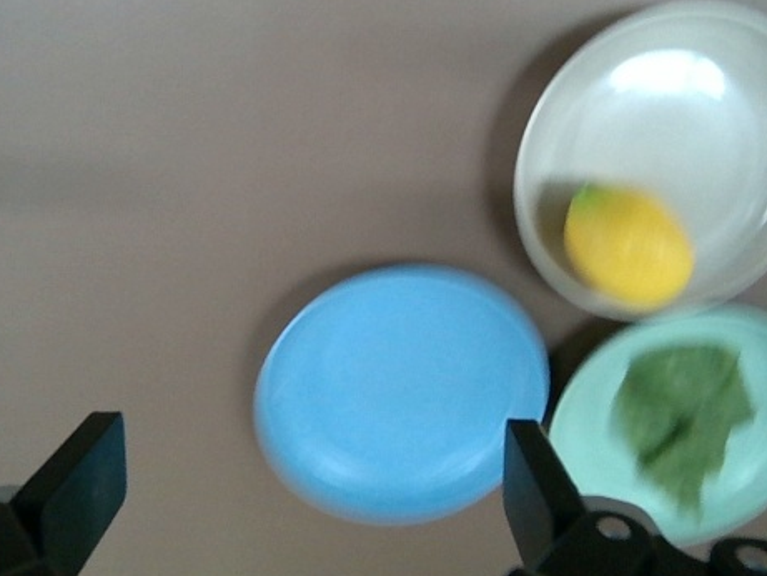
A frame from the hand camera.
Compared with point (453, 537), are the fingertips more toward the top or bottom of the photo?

top

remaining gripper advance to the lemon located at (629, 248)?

roughly 21.2 centimetres

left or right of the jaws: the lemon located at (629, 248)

right

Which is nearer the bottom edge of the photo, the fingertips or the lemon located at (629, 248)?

the fingertips

